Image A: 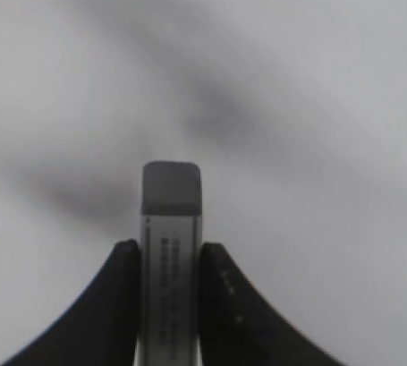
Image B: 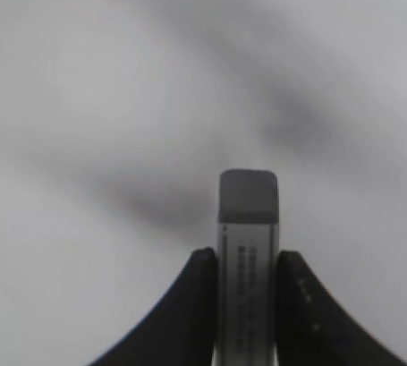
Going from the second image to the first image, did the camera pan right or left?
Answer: right
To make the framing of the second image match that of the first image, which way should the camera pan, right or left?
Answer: right
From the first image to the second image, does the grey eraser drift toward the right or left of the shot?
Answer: right
